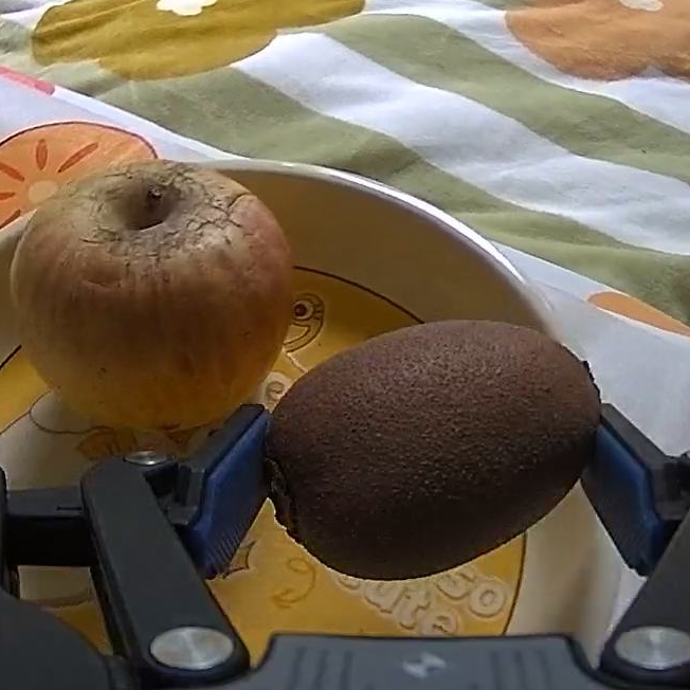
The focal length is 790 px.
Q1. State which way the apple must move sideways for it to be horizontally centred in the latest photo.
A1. right

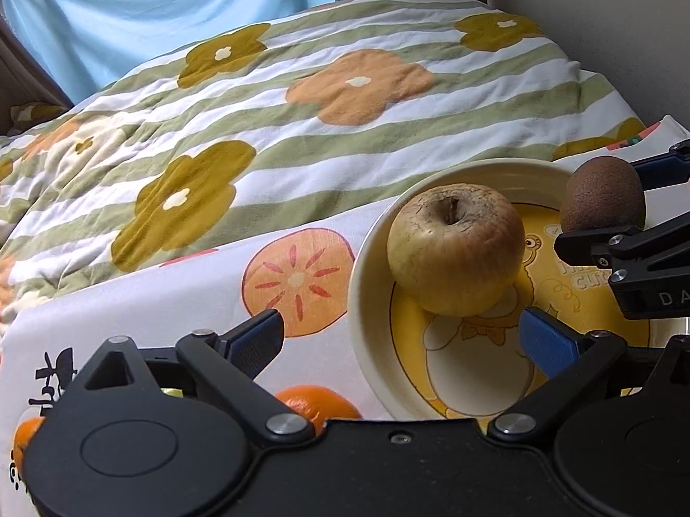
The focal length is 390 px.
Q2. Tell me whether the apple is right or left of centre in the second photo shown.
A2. right

